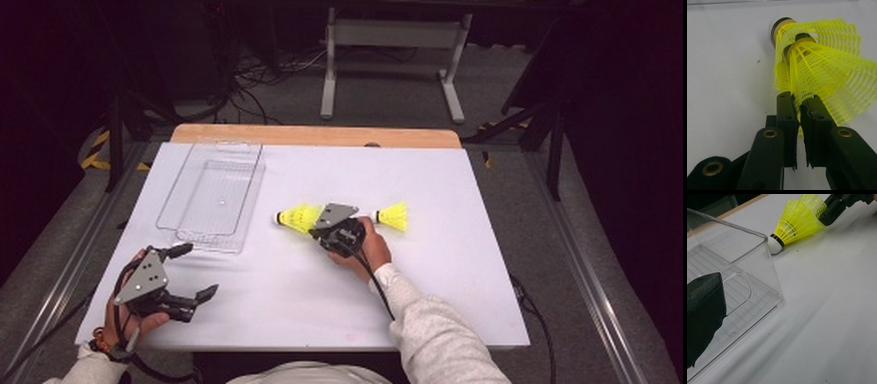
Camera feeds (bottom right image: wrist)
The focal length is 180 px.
please estimate depth for the shuttlecock at column 800, row 219
Use a full sentence. Answer: The estimated depth of the shuttlecock at column 800, row 219 from the camera is 26.5 centimetres.
please estimate depth for the point at column 798, row 240
Use a full sentence. Answer: The estimated depth of the point at column 798, row 240 from the camera is 29.7 centimetres.
please estimate depth for the point at column 820, row 236
Use a full sentence. Answer: The estimated depth of the point at column 820, row 236 from the camera is 29.5 centimetres.
please estimate depth for the point at column 857, row 278
Use a full sentence. Answer: The estimated depth of the point at column 857, row 278 from the camera is 20.6 centimetres.
please estimate depth for the point at column 810, row 210
Use a full sentence. Answer: The estimated depth of the point at column 810, row 210 from the camera is 26.5 centimetres.
please estimate depth for the point at column 826, row 343
Use a full sentence. Answer: The estimated depth of the point at column 826, row 343 from the camera is 15.7 centimetres.
